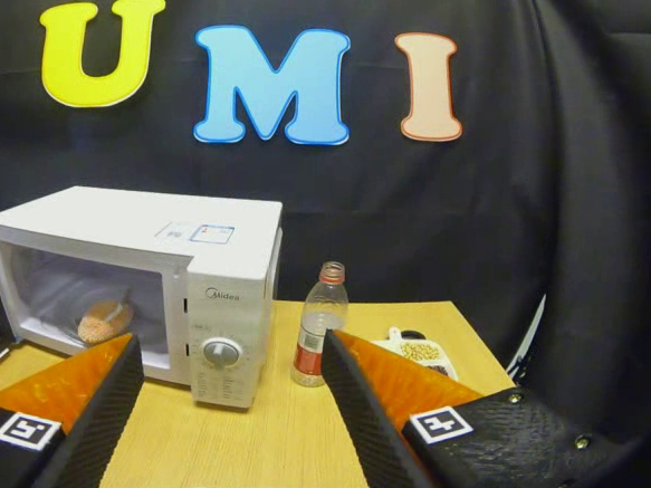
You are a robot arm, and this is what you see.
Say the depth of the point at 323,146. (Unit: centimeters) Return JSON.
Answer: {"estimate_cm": 74.4}
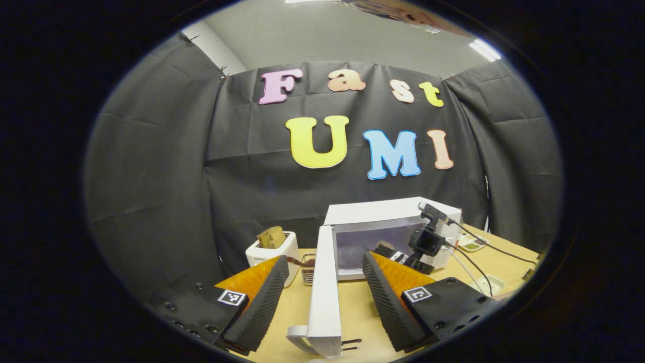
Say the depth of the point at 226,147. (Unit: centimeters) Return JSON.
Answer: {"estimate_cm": 73.7}
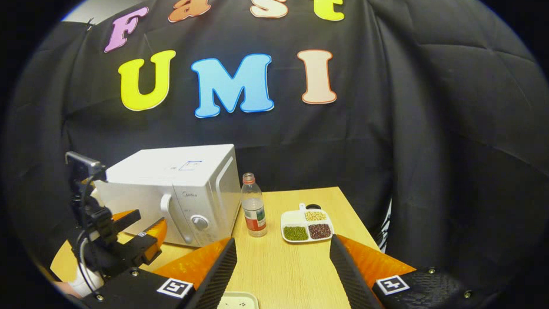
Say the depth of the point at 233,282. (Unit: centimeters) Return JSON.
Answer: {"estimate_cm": 33.7}
